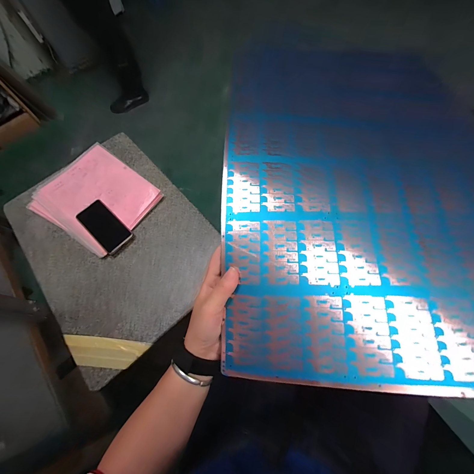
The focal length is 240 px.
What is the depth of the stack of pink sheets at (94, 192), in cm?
67.6
